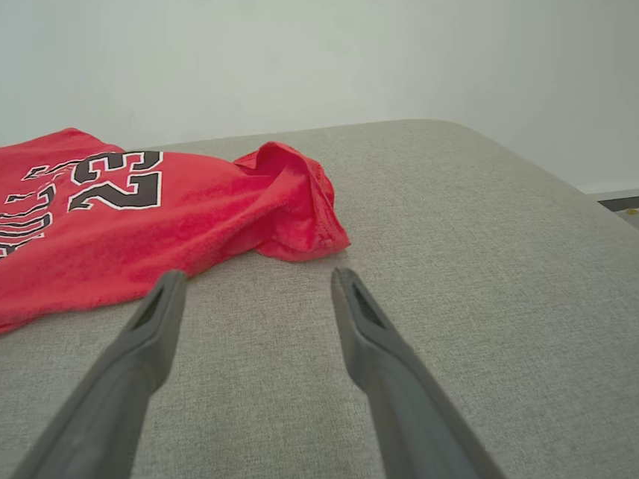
How far does the surface at (600, 375) lie from the point of view of this shot?
[A] 0.095 m
[B] 0.210 m
[C] 0.462 m
[D] 1.015 m
Answer:
B
what is the distance from camera to the surface at (317, 325) minus the distance to the surface at (378, 390)
[A] 0.144 m
[B] 0.034 m
[C] 0.071 m
Answer:
A
Could you estimate how far the surface at (282, 377) is from the camera?
[A] 0.107 m
[B] 0.198 m
Answer:
B
Determine the distance from the surface at (226, 42) to the surface at (282, 377).
[A] 0.382 m
[B] 0.258 m
[C] 0.563 m
Answer:
C
Could you check which is nearer to the camera, the surface at (208, 61) or the surface at (315, 214)?
[A] the surface at (208, 61)
[B] the surface at (315, 214)
Answer:
B
Measure the surface at (378, 390) to the surface at (208, 61), straight line.
[A] 0.991 m
[B] 1.550 m
[C] 0.633 m
Answer:
C
How far from the camera would you say the surface at (226, 42) is?
[A] 0.577 m
[B] 0.808 m
Answer:
A
Measure the straight-line distance from the surface at (600, 375) to the surface at (317, 325).
[A] 0.153 m
[B] 0.076 m
Answer:
A
